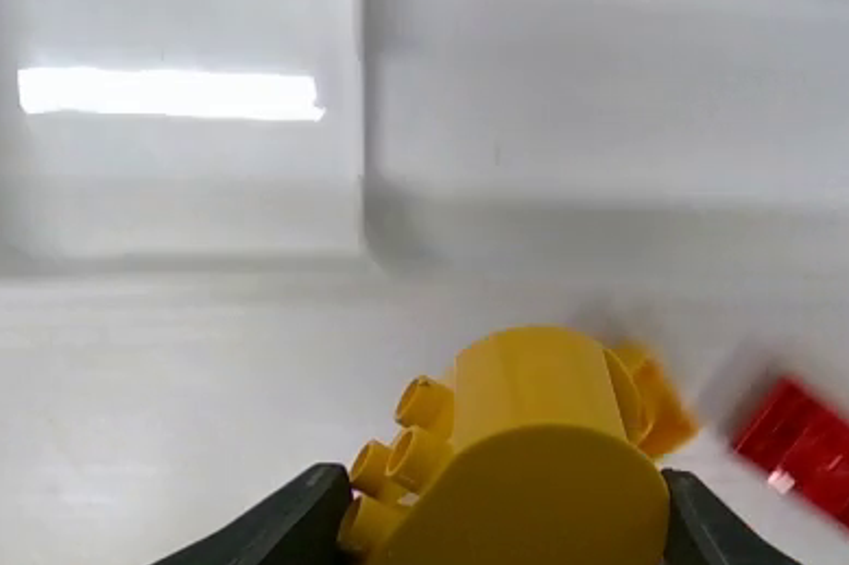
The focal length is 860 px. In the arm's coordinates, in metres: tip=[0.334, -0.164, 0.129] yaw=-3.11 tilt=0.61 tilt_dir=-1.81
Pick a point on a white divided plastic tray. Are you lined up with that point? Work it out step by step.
White divided plastic tray: pixel (706, 73)
Going straight down, the gripper lands at: (489, 487)
Error right in the image ≈ 0.080 m
Error up in the image ≈ 0.076 m
Image right, in the arm's axes = (cos(yaw), sin(yaw)) = (cos(-3.11), sin(-3.11)) = (-1.000, -0.032)
Image up, in the arm's axes = (-sin(yaw), cos(yaw)) = (0.032, -1.000)
Move = error right · image right + error up · image up = 0.080 · (-1.000, -0.032) + 0.076 · (0.032, -1.000) = (-0.078, -0.079) m
New position = tip + move = (0.334, -0.164) + (-0.078, -0.079) = (0.256, -0.243) m
Length of the move = √((-0.078)² + (-0.079)²) = 0.111 m
Lined up (within 0.02 m)? 0.111 ≥ 0.02, so no
